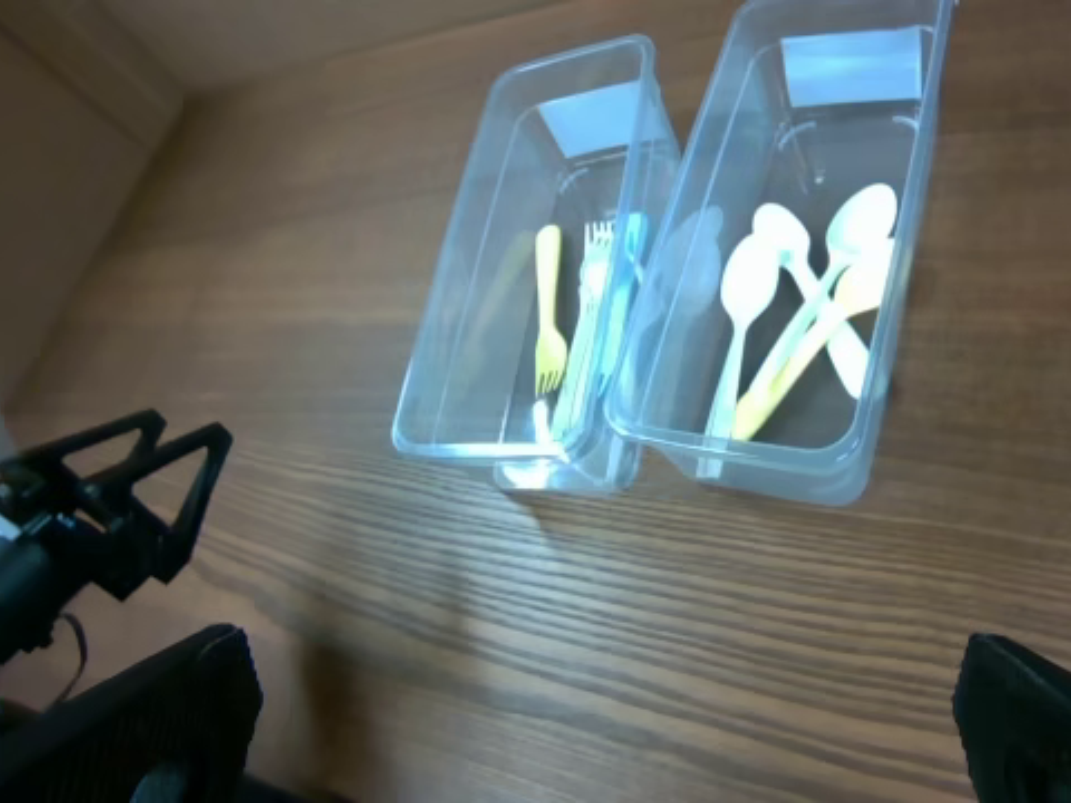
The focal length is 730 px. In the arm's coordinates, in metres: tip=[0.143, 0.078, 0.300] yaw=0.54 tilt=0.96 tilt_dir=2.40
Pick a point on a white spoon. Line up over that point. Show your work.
White spoon: pixel (777, 226)
Spot straight below the gripper: (844, 744)
Gap right in the image ≈ 0.000 m
Gap up in the image ≈ 0.315 m
Image right, in the arm's axes = (cos(yaw), sin(yaw)) = (cos(0.54), sin(0.54)) = (0.858, 0.514)
Image up, in the arm's axes = (-sin(yaw), cos(yaw)) = (-0.514, 0.858)
Move = gap right * image right + gap up * image up = 0.000 * (0.858, 0.514) + 0.315 * (-0.514, 0.858) = (-0.162, 0.270) m
Target = tip + move = (0.143, 0.078) + (-0.162, 0.270) = (-0.019, 0.348) m
Length of the move = sqrt((-0.162)^2 + 0.270^2) = 0.315 m
Lined up before the move (within 0.02 m)? 0.315 >= 0.02, so no
